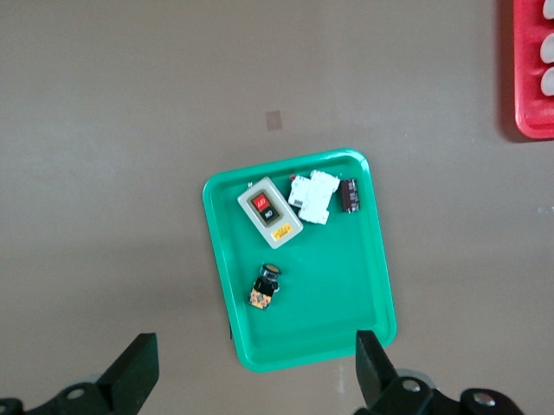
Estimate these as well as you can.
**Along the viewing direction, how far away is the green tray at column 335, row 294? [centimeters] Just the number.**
56.2

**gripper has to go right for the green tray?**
yes

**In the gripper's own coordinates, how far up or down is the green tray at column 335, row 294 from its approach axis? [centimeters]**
11.2 down

